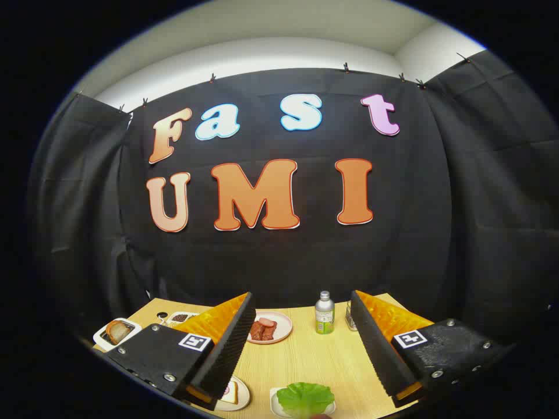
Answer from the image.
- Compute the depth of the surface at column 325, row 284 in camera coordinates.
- about 77.0 cm
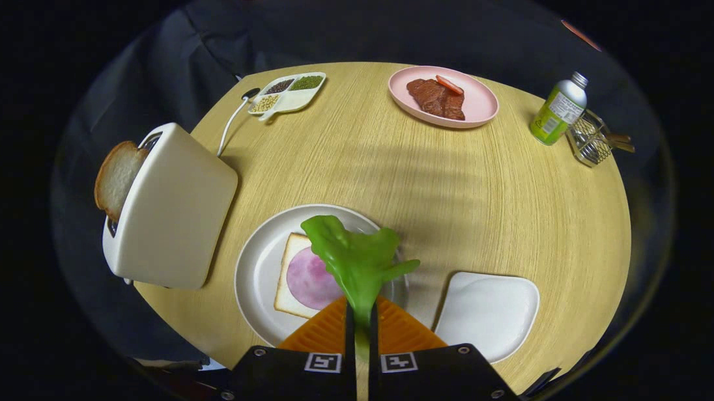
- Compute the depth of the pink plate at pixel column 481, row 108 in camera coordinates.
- about 31.6 cm
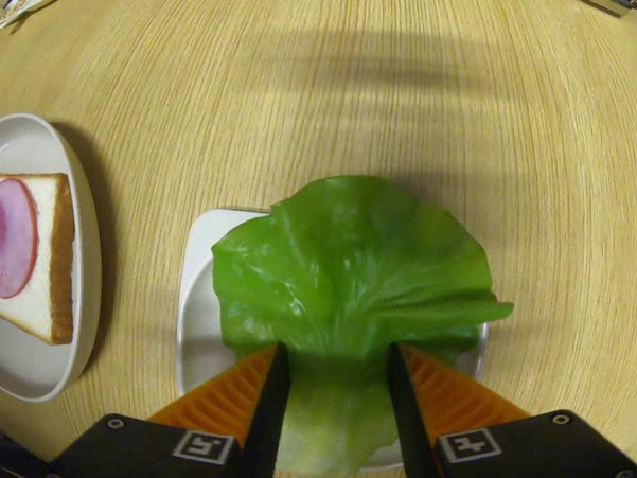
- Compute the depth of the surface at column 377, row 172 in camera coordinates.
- about 16.8 cm
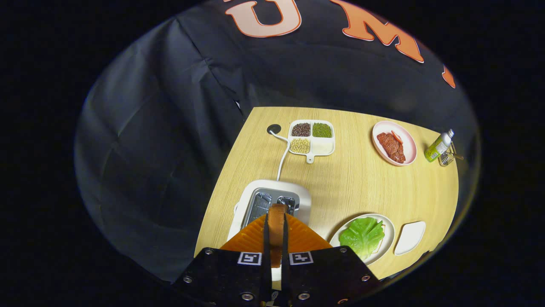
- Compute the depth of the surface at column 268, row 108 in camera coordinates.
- about 63.2 cm
